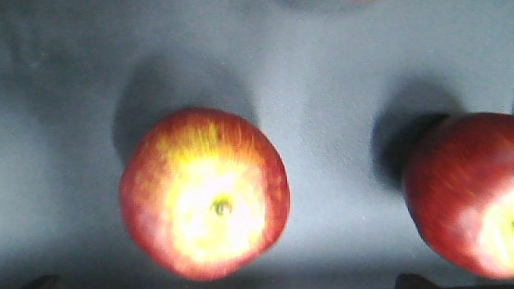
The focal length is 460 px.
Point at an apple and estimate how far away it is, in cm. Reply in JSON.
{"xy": [205, 190], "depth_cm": 16.9}
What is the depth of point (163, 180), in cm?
17.1
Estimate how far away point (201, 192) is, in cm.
16.9
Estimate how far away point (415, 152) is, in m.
0.236
